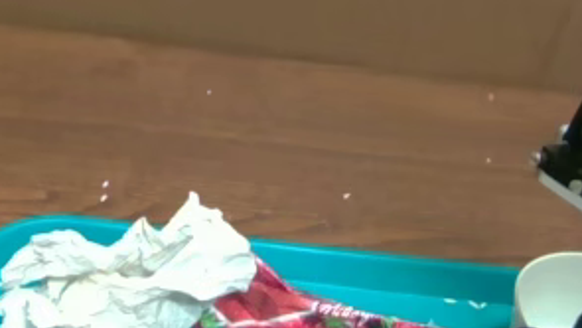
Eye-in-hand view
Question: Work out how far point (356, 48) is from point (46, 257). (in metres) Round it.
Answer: 0.42 m

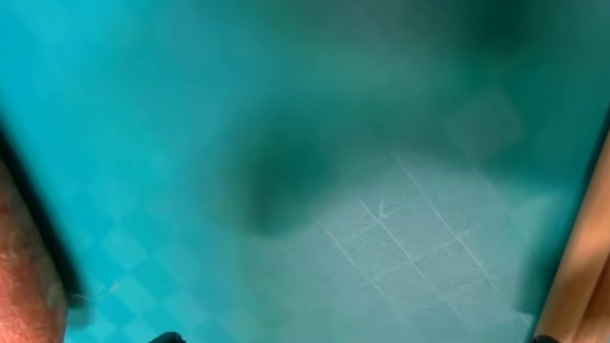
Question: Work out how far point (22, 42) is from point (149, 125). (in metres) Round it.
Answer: 0.03 m

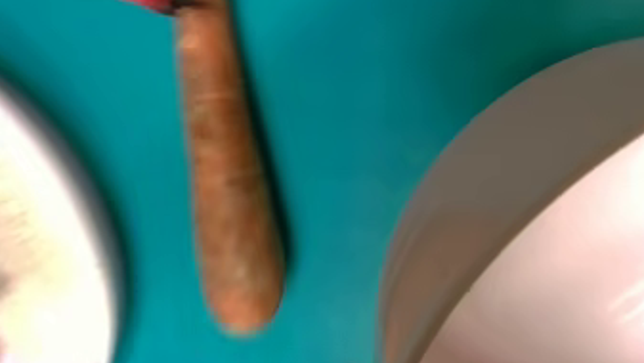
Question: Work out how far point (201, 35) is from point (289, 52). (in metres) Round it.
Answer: 0.03 m

